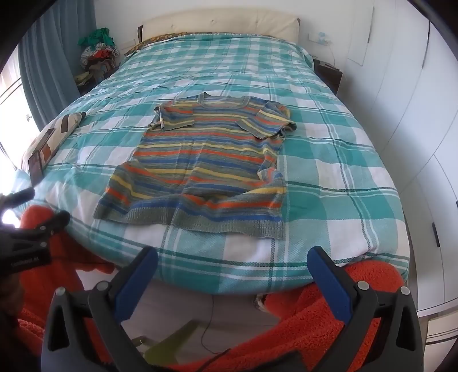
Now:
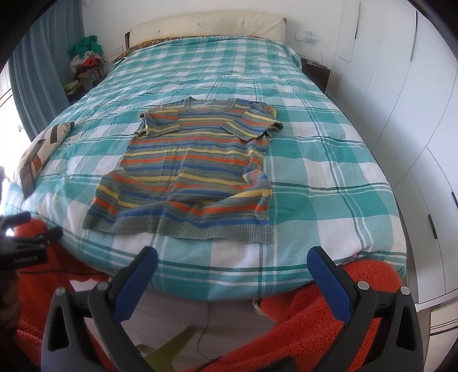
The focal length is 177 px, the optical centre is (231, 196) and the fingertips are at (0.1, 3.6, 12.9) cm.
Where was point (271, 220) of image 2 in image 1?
[283, 217]
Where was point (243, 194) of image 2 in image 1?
[259, 191]
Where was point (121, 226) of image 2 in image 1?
[135, 217]
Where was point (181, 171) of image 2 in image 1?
[196, 165]
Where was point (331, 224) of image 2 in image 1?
[340, 224]
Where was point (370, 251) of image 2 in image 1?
[376, 252]
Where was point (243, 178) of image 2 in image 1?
[257, 175]
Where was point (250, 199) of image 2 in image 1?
[265, 196]
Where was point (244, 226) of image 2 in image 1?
[257, 222]
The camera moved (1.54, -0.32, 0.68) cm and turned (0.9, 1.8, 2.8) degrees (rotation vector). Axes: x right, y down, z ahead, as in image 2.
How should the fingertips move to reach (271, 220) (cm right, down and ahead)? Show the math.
Same point in image 1: (283, 217)
Lens distortion: small
Without the rotation = (283, 217) rotated by (-0.9, -1.8, -2.8) degrees = (278, 217)
Shift in x = 278 - 271 = 7 px, too small to triangulate
Depth ≈ 29.1 cm
Right of the camera = (x - centre x) × depth / focal length = (271 - 231) × 29.1 / 177 = 6.6 cm
Down from the camera = (y - centre y) × depth / focal length = (220 - 196) × 29.1 / 177 = 3.9 cm
Offset = (right, down, depth) - fingertips = (6.6, 3.9, 29.1) - (0.1, 3.6, 12.9) = (6.5, 0.3, 16.2) cm
If I closed now, would that point be between the fingertips? no
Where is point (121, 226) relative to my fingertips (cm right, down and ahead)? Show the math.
Same point in image 1: (135, 217)
Lens distortion: too large to triangulate
Depth ≈ 26.5 cm
Right of the camera ≈ -19.4 cm
Down from the camera ≈ 5.3 cm
Offset = (right, down, depth) - fingertips = (-19.4, 5.3, 26.5) - (0.1, 3.6, 12.9) = (-19.5, 1.7, 13.6) cm
If I closed now, would that point be between the fingertips? no
